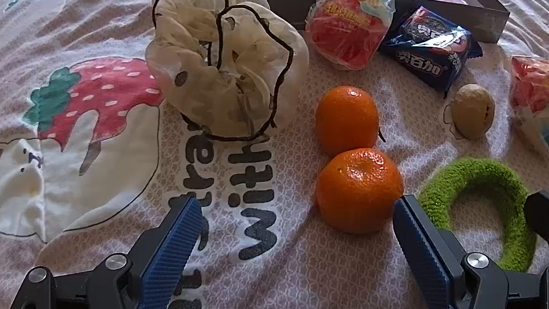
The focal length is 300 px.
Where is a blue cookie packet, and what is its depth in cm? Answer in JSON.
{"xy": [434, 49], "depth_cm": 18.9}
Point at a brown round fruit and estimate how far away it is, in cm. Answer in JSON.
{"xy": [473, 109], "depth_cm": 16.6}
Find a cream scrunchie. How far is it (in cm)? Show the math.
Pixel: (226, 57)
Edge pixels: (169, 104), (269, 8)
Size in pixels = √((269 − 169)² + (104 − 8)²) = 139 px
Physical size ≈ 7.6 cm
Depth = focal length × physical size ÷ size in pixels = 300 × 7.6 ÷ 139 = 16.4 cm
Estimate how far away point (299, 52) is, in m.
0.164
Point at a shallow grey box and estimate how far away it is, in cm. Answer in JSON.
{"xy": [477, 17], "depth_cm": 24.1}
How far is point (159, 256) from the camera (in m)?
0.076
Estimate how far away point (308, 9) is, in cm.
22.9
